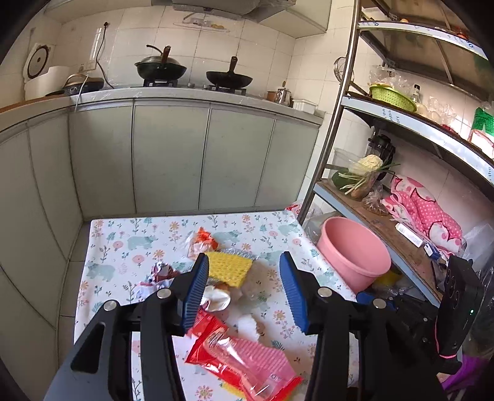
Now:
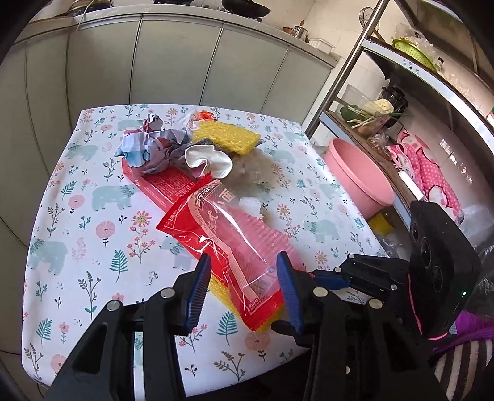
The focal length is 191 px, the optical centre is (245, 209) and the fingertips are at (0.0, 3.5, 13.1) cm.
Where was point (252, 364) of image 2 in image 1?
out of view
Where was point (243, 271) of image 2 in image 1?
[252, 385]
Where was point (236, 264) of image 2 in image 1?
[247, 382]
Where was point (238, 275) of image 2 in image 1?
[249, 389]
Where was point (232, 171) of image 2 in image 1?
[231, 299]
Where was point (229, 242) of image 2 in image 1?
[240, 366]
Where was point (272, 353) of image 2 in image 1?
out of view
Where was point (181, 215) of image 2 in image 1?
[200, 353]
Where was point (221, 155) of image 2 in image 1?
[220, 291]
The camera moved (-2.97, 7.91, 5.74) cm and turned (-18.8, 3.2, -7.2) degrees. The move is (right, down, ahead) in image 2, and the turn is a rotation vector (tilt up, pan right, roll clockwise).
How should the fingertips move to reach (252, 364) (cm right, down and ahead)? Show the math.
In image 1: out of view, so can't triangulate
Depth by eye: about 11.8 cm
Right of the camera: about 0.5 cm
Down from the camera: about 12.6 cm
Offset = (right, down, depth) - fingertips = (0.5, 12.6, 11.8) - (0.0, 3.5, 13.1) = (0.5, 9.1, -1.3) cm
Between the fingers? no
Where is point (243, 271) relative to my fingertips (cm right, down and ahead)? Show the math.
In image 1: (252, 385)
Lens distortion: too large to triangulate
Depth by eye: about 13.8 cm
Right of the camera = (x - centre x) * depth / focal length = (243 - 245) * 13.8 / 191 = -0.1 cm
Down from the camera = (y - centre y) * depth / focal length = (271 - 209) * 13.8 / 191 = 4.5 cm
Offset = (right, down, depth) - fingertips = (-0.1, 4.5, 13.8) - (0.0, 3.5, 13.1) = (-0.1, 1.0, 0.7) cm
Between the fingers? maybe
